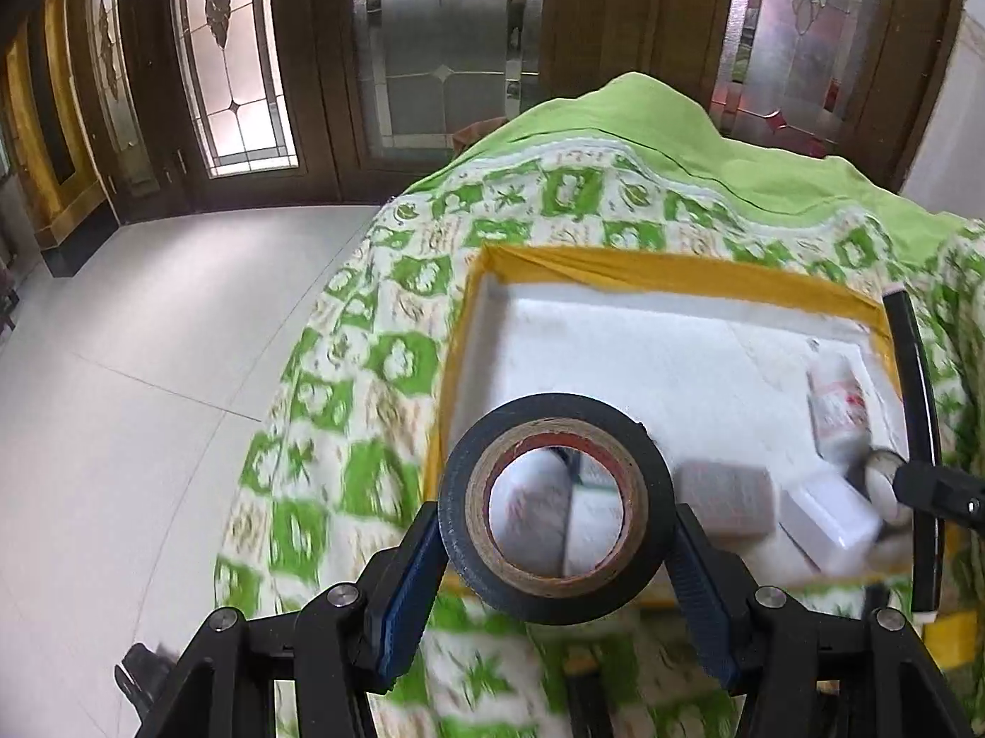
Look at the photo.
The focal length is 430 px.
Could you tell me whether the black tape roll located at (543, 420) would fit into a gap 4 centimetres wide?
No.
